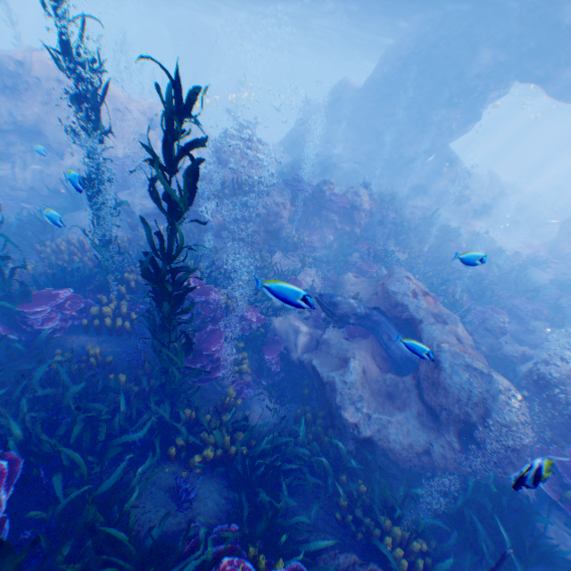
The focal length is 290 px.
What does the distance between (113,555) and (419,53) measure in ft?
93.5

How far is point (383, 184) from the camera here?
23.2m

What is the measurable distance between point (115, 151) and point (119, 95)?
3.35m

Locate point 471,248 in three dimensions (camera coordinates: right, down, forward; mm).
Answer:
(11107, -2211, 17047)

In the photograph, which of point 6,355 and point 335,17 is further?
point 335,17

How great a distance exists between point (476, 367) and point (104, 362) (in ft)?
28.3

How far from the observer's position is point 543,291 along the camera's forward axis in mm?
16359

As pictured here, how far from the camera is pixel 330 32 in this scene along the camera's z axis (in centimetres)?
3069

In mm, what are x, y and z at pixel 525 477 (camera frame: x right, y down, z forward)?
(2516, 2019, 2998)

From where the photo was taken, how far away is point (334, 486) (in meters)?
6.09

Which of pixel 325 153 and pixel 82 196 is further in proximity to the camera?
pixel 325 153

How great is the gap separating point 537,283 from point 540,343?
22.1ft

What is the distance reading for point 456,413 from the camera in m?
6.44

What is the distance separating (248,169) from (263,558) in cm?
1241

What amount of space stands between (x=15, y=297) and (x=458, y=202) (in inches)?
1078

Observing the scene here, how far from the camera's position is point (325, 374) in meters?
7.41

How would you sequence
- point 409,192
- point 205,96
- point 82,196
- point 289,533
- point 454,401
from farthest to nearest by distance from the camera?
point 205,96, point 409,192, point 82,196, point 454,401, point 289,533

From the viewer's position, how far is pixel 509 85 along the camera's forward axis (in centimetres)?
2050

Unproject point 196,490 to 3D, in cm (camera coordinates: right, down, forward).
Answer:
(-160, 368, 514)

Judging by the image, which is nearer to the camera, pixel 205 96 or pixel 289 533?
pixel 289 533

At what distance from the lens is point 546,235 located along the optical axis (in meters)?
27.4

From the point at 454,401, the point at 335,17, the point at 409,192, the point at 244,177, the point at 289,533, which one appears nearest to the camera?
the point at 289,533

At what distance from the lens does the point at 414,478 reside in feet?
22.2
